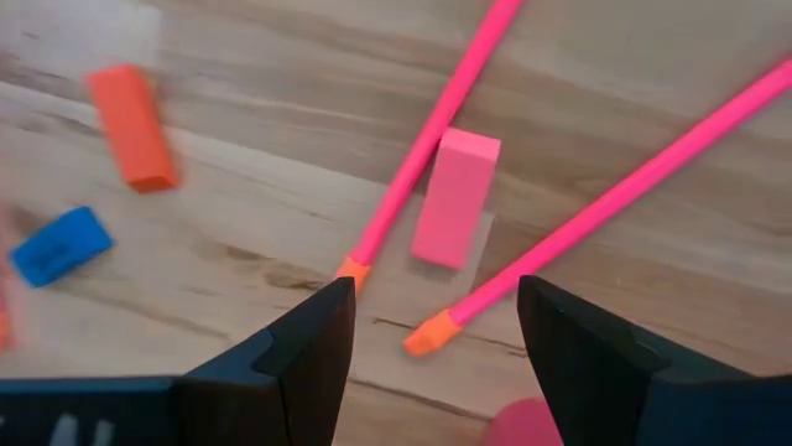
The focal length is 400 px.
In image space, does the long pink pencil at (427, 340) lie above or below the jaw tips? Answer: Below.
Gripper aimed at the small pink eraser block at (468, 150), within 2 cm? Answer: No.
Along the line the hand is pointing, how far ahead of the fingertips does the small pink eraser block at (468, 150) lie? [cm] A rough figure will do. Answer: 4 cm.
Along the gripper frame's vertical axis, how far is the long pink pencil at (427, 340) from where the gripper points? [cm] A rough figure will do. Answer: Down 5 cm.
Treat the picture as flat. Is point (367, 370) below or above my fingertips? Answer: Below.
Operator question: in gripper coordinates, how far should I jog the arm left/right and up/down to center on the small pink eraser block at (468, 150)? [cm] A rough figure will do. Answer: Right 1 cm / up 3 cm.
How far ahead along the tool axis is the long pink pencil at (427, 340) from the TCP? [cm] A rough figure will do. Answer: 4 cm.
